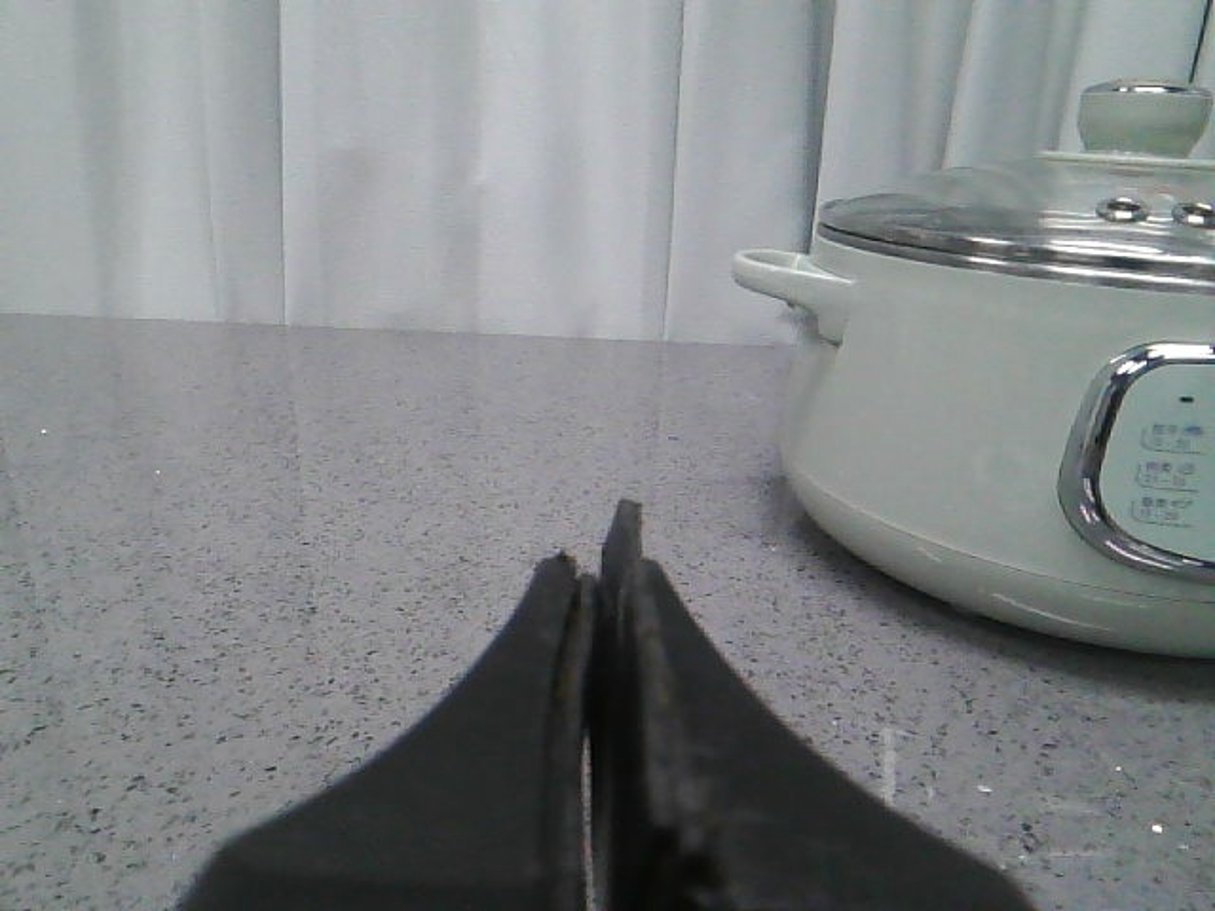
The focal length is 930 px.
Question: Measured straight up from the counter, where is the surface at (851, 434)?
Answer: Its height is 6.4 cm.

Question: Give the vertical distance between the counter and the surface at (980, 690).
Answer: It's 0.0 cm up.

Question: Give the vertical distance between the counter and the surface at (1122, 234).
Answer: It's 14.4 cm up.

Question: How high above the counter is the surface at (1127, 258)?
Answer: Its height is 13.9 cm.

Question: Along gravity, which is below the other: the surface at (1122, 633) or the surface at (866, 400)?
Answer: The surface at (1122, 633) is lower.

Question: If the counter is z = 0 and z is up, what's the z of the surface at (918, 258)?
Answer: It's 13.1 cm up.

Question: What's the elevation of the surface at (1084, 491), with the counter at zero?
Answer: Its height is 6.8 cm.

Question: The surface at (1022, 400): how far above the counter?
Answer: It's 9.2 cm up.

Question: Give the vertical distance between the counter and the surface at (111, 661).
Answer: Its height is 0.0 cm.

